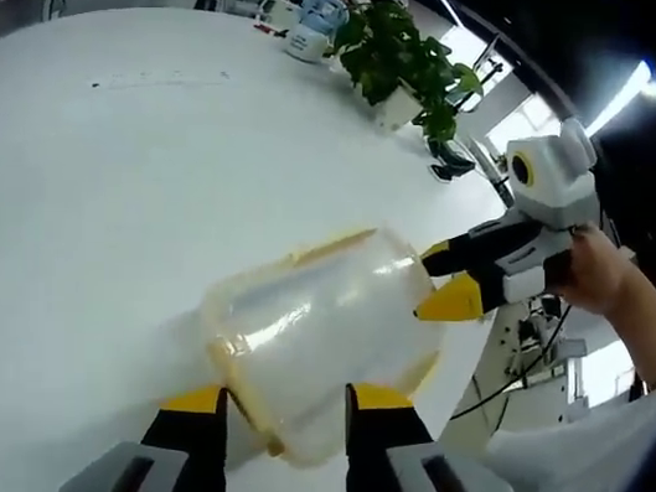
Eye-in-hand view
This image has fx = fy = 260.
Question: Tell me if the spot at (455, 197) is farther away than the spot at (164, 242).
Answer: Yes

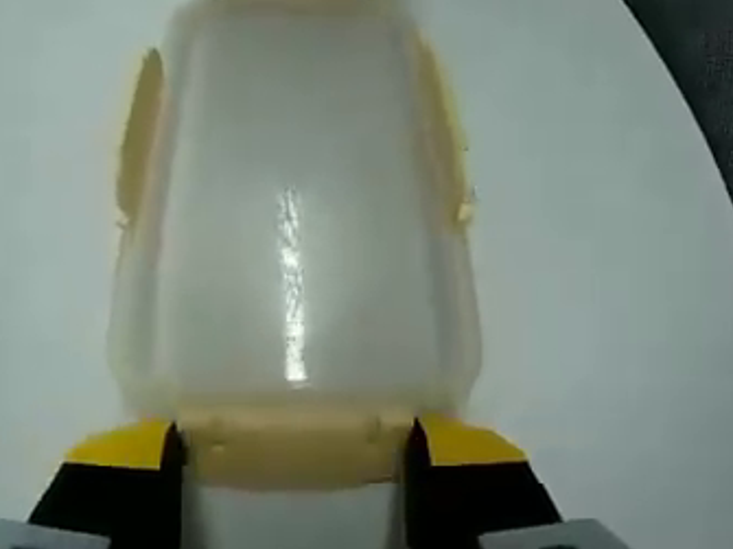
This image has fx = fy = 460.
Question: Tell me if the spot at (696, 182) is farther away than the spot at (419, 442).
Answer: Yes

